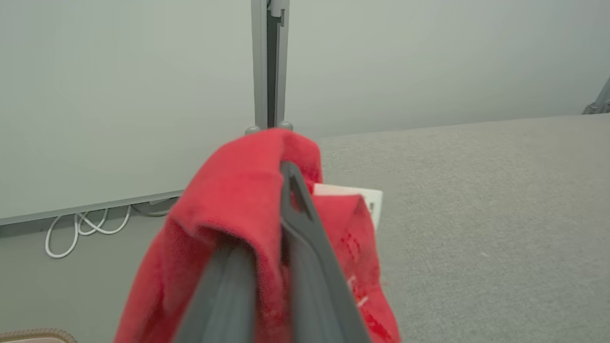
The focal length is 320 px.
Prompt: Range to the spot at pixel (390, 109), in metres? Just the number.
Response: 0.841

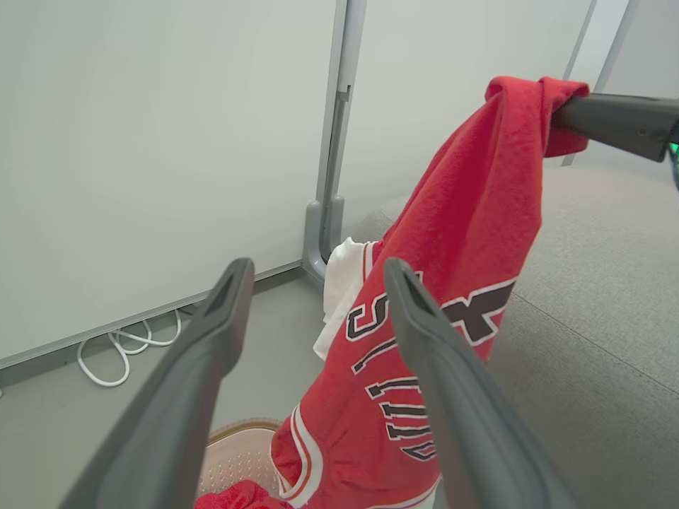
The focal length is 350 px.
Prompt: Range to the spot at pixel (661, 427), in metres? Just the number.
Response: 0.320

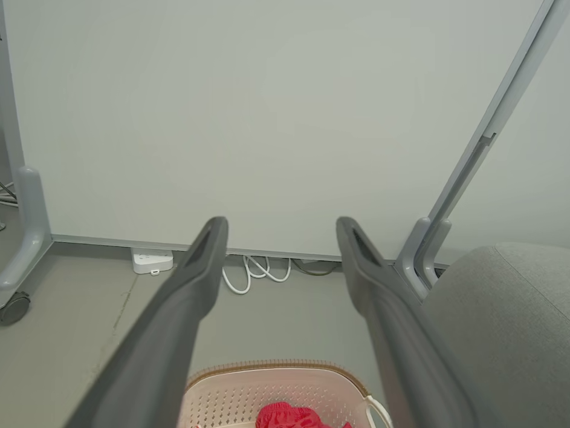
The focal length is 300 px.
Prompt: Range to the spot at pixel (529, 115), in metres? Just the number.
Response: 0.683

